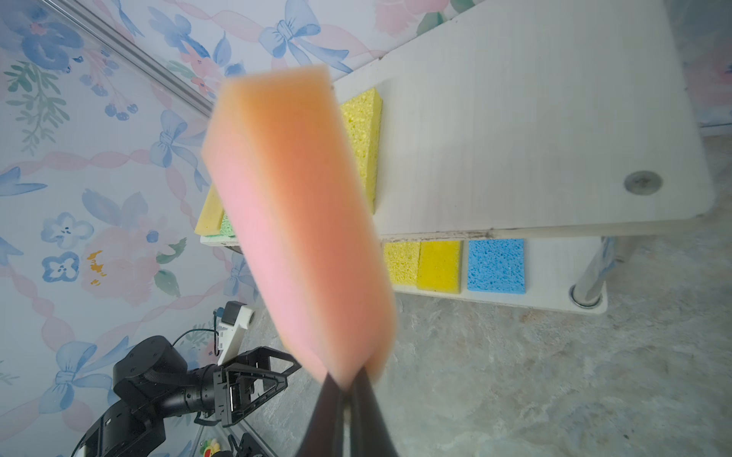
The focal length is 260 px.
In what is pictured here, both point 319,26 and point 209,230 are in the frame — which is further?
point 319,26

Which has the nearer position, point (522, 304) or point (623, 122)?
point (623, 122)

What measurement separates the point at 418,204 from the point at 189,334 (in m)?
0.81

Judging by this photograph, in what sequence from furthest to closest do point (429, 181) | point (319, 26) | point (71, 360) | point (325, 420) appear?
point (71, 360) → point (319, 26) → point (429, 181) → point (325, 420)

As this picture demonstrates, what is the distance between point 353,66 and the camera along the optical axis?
47.9 centimetres

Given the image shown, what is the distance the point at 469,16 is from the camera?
0.749 ft

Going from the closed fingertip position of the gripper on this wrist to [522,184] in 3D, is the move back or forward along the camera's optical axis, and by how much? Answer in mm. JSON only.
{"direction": "forward", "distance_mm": 61}

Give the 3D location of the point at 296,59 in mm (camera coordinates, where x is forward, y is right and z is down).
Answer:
(504, -98, -311)

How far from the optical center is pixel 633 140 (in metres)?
0.13

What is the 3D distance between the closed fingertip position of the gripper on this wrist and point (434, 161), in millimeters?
161

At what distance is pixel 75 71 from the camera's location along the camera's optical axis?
0.55 m

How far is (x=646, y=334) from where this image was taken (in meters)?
0.33

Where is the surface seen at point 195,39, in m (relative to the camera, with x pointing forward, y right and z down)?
(0.533, -0.313, -0.370)

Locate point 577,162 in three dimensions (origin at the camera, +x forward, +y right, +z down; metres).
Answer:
(0.143, 0.129, -0.035)

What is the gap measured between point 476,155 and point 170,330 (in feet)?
2.77

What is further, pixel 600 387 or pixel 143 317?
pixel 143 317

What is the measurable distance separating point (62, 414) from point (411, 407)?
757 millimetres

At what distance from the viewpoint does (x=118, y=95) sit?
60.3cm

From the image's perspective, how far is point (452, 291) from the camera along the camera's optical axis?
1.367 ft

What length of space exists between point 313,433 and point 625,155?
0.605ft

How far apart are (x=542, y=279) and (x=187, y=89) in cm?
87.7

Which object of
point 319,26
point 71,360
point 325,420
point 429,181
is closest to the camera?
point 325,420

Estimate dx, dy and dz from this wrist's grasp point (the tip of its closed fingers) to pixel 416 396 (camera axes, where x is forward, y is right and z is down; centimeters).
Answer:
(37.2, 12.8, 23.6)

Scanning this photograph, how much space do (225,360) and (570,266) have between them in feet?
1.66

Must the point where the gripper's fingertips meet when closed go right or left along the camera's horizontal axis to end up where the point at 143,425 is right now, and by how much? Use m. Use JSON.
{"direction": "left", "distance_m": 0.281}

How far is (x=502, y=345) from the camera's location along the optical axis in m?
0.42

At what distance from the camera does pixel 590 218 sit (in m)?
0.13
